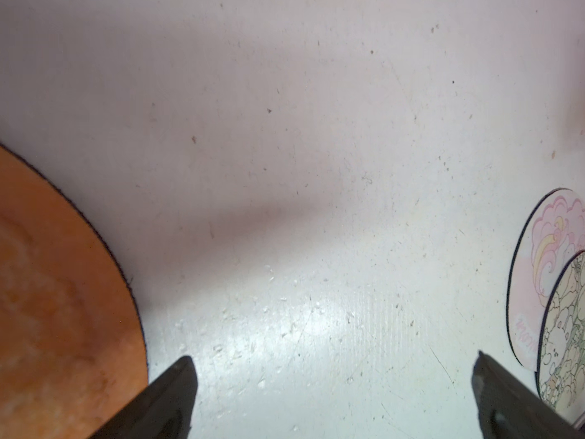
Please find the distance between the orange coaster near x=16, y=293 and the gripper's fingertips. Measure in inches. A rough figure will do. 4
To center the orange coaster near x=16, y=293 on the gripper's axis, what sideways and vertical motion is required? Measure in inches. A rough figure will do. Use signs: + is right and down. [-4, -1]
